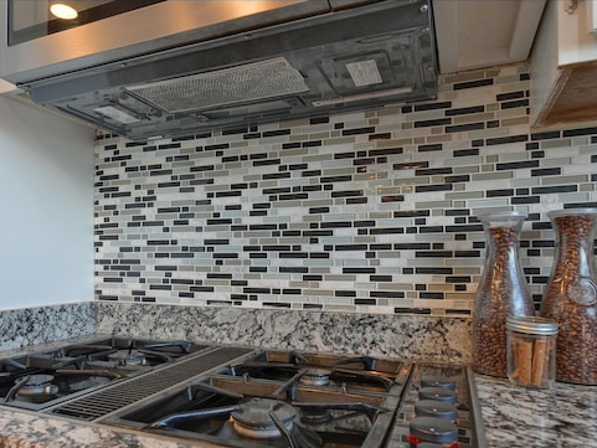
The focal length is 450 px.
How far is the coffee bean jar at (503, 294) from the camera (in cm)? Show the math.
Edges: (511, 210), (499, 378)
Physical size ≈ 32.2 cm
Size in pixels = √((511 - 499)² + (378 - 210)²) = 168 px
Depth = focal length × physical size / size in pixels = 450 × 32.2 / 168 = 86.3 cm
